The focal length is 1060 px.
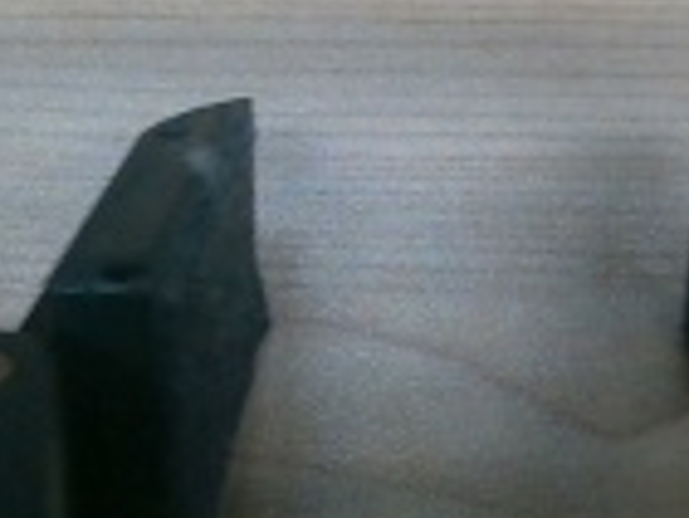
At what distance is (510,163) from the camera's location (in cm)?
11.6

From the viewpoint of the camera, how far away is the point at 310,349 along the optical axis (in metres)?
0.11

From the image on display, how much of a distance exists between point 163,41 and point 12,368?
0.06 metres

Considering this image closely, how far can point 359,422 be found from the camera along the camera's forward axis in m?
0.11

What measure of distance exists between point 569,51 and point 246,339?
51 millimetres

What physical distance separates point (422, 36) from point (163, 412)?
0.211ft

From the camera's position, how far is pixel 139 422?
73mm

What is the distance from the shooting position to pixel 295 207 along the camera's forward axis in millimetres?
115

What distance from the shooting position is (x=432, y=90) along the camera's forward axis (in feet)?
0.39

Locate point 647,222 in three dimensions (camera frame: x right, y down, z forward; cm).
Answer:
(3.3, -0.4, 11.3)

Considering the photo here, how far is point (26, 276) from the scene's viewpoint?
4.49 inches

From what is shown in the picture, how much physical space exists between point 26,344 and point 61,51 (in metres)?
0.06

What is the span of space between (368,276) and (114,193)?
1.49 inches

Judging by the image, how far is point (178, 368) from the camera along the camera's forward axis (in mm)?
73

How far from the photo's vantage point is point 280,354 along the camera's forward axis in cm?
11.0

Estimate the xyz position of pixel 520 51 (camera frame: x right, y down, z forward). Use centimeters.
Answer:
(2.0, -2.4, 12.1)

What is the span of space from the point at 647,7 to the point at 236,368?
66 millimetres

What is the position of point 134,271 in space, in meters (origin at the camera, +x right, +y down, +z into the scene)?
(-0.014, 0.001, 0.072)
